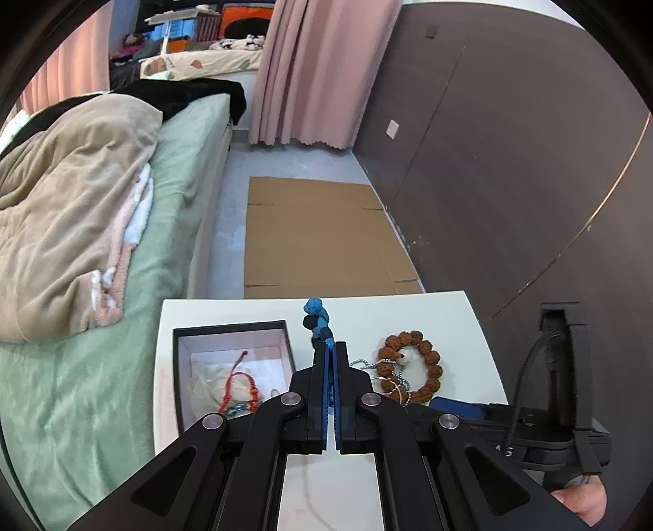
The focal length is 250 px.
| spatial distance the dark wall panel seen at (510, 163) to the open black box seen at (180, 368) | 857 mm. |
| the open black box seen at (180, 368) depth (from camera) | 181 mm. |
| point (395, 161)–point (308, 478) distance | 1269 mm. |
